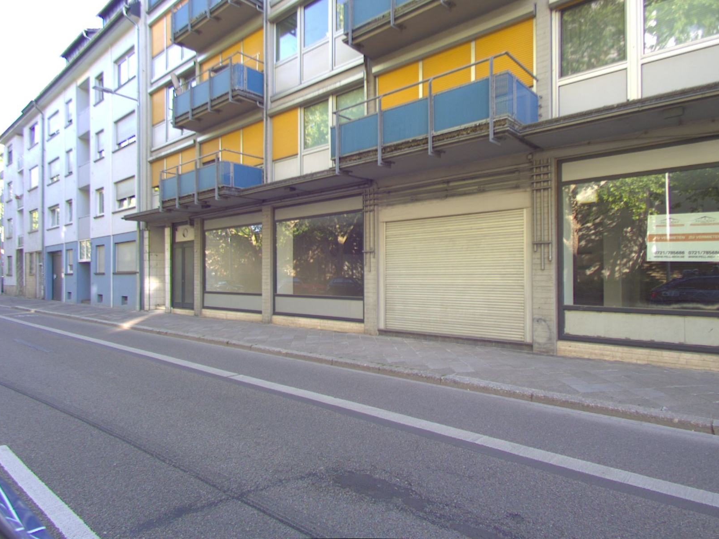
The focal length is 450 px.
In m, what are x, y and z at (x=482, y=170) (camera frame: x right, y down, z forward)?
(2.40, -1.89, 8.78)

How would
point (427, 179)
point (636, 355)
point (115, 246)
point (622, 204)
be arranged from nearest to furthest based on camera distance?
point (636, 355) < point (427, 179) < point (622, 204) < point (115, 246)

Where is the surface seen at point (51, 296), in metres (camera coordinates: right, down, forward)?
(-19.83, 1.67, 28.64)

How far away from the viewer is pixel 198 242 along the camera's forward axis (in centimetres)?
1577

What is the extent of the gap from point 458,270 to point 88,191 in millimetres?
23414

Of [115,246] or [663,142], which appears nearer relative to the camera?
[663,142]

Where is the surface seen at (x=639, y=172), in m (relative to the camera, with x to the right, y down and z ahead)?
(4.41, -1.49, 7.10)

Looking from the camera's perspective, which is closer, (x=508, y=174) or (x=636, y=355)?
(x=636, y=355)

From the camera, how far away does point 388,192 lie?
10.3 m

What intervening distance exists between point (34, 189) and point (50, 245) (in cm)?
561

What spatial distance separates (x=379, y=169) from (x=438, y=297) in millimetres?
2903

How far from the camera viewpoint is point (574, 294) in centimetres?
817

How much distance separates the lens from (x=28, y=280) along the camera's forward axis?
31.2 meters

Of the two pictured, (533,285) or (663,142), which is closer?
(663,142)

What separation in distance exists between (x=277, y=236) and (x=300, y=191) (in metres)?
2.05

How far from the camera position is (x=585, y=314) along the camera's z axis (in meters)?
7.57

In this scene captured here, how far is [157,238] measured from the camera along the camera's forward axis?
18587mm

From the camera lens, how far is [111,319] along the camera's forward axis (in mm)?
16455

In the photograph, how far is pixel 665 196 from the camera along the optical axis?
11418mm

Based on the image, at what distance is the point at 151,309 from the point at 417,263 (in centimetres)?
1322

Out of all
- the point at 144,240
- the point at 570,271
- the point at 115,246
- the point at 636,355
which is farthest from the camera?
the point at 115,246

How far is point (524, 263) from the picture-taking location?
828cm

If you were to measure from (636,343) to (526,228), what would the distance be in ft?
8.31
